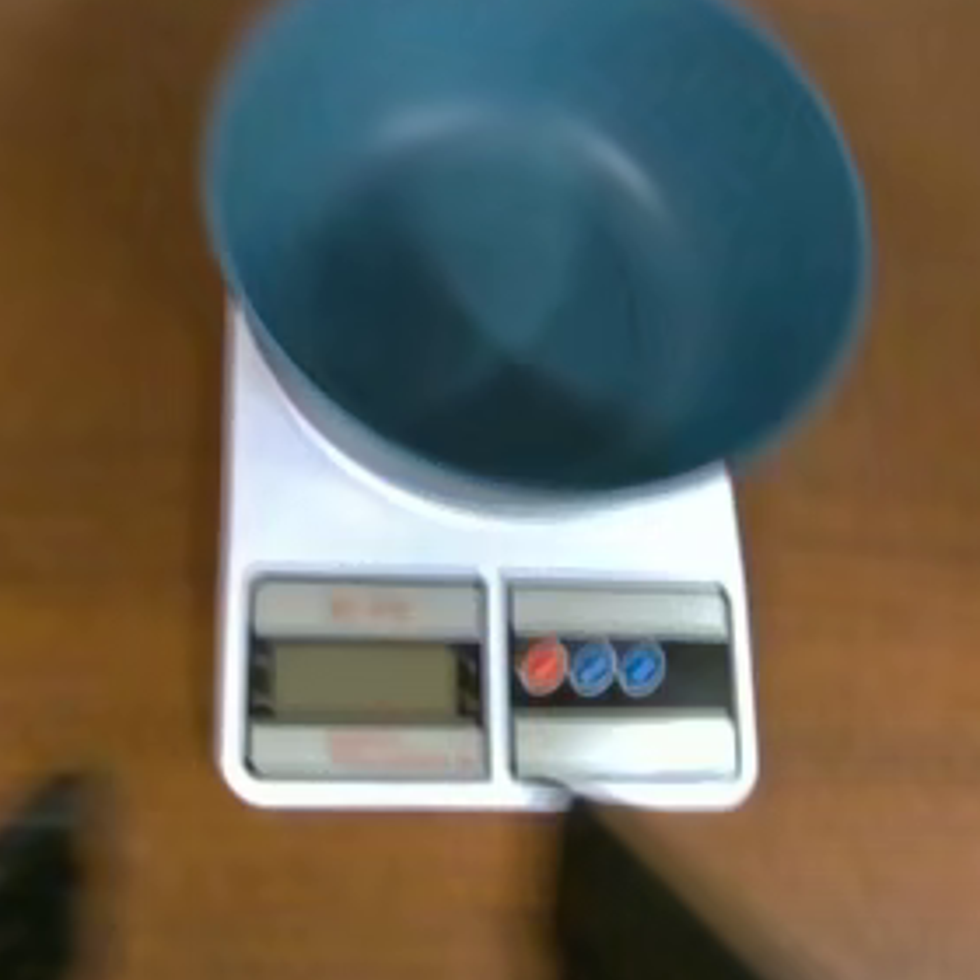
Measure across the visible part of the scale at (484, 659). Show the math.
Actual span ≈ 15.3 cm
Edges: (222, 560), (740, 560)
Apparent span = 740 − 222 = 518 px
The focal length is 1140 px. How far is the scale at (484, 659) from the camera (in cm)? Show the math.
Depth = focal length × actual span / apparent span = 1140 × 15.3 / 518 = 33.7 cm
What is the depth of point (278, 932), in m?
0.308
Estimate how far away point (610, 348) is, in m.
0.339
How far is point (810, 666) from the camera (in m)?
0.353
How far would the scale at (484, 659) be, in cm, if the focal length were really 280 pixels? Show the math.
Depth = focal length × actual span / apparent span = 280 × 15.3 / 518 = 8.3 cm
